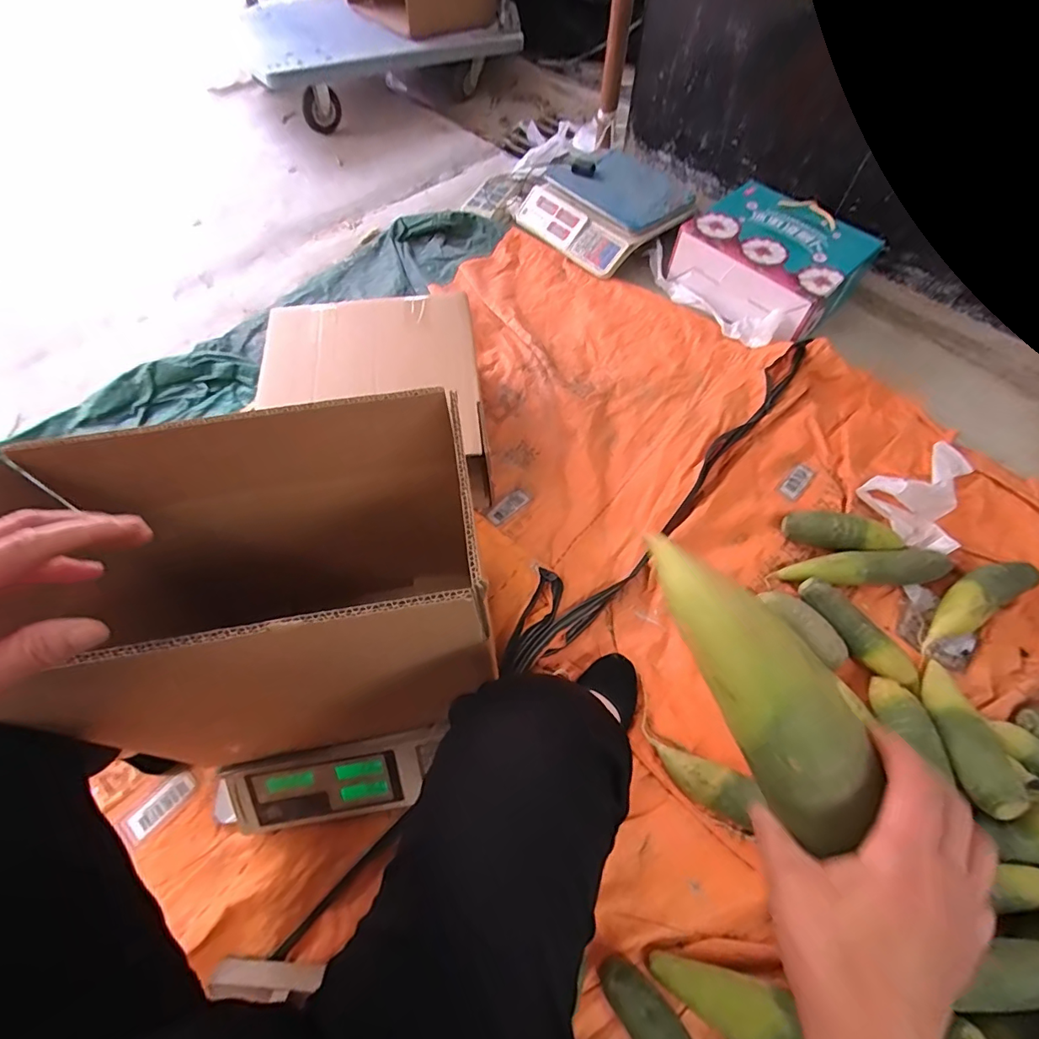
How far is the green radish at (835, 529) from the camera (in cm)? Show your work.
Opposite edges: (781, 532), (894, 532)
True size: about 19.1 cm
Apparent size = 894 - 781 = 113 px
Focal length: about 500 px
Distance from the camera = focal length * true size / apparent size = 500 * 19.1 / 113 = 84.5 cm
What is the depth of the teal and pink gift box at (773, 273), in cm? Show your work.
Opposite edges: (684, 221), (839, 305)
True size: about 40.1 cm
Apparent size = sqrt((839 - 684)^2 + (305 - 221)^2) = 176 px
Distance from the camera = focal length * true size / apparent size = 500 * 40.1 / 176 = 113.9 cm
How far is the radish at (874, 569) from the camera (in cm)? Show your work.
Opposite edges: (774, 576), (953, 563)
True size: about 29.5 cm
Apparent size = sqrt((953 - 774)^2 + (576 - 563)^2) = 179 px
Distance from the camera = focal length * true size / apparent size = 500 * 29.5 / 179 = 82.4 cm
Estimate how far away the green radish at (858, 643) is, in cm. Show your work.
Opposite edges: (802, 582), (918, 690)
True size: about 24.2 cm
Apparent size = sqrt((918 - 802)^2 + (690 - 582)^2) = 158 px
Distance from the camera = focal length * true size / apparent size = 500 * 24.2 / 158 = 76.6 cm
